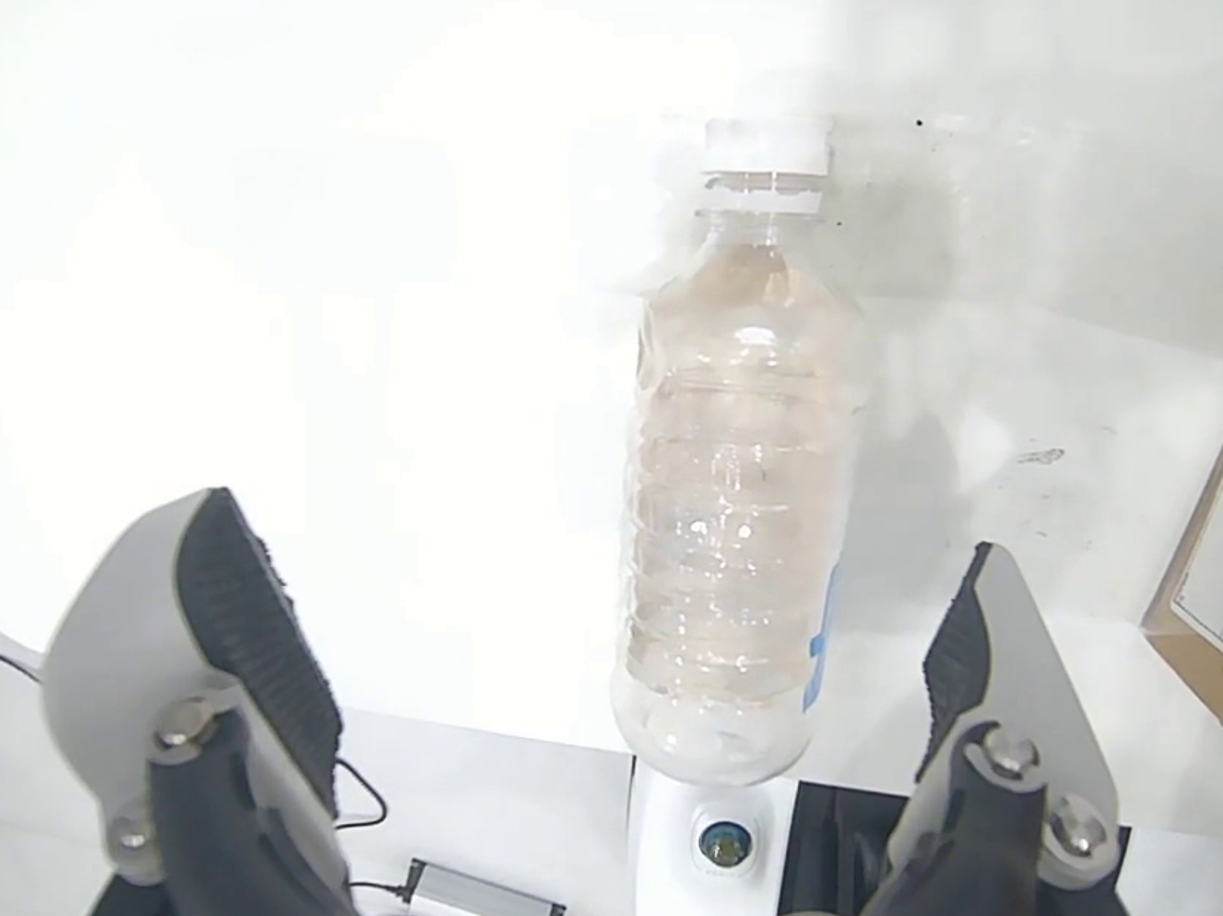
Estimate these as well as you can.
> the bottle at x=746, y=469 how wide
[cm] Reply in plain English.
Maybe 6.1 cm.
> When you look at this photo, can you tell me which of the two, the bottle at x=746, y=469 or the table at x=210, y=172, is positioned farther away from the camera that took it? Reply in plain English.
The table.
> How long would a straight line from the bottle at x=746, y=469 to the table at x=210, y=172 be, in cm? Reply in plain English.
Close to 19.0 cm.
